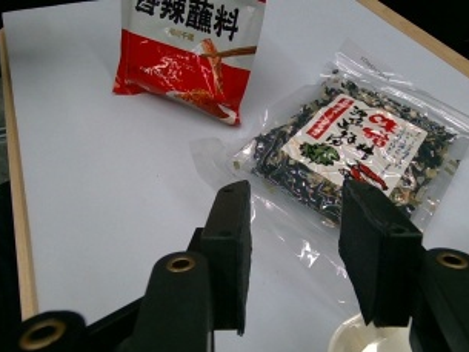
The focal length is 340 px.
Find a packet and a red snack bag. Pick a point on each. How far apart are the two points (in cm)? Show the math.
Packet: at (360, 128), depth ≈ 32.6 cm
Red snack bag: at (188, 37), depth ≈ 31.8 cm
Difference in the image plane ≈ 18.7 cm
Depth difference = 32.6 − 31.8 = 0.8 cm
Distance = √(difference in the image plane² + depth difference²) = √(18.7² + 0.8²) = 18.7 cm
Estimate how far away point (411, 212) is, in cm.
27.2
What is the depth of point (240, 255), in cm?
7.3
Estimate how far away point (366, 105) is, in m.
0.354
